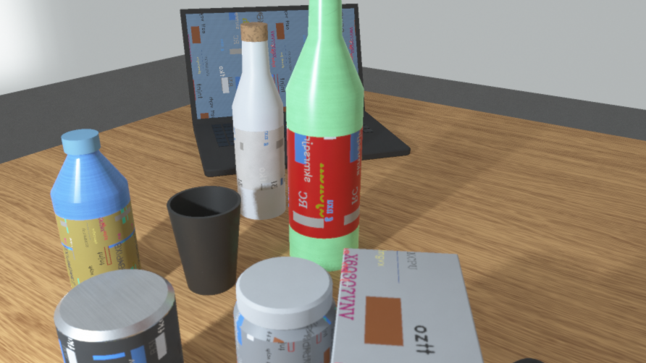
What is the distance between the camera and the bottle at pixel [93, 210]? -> Estimated at 474 mm.
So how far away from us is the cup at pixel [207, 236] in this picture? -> 504 mm or so.
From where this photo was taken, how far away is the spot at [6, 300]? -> Depth: 531 mm.
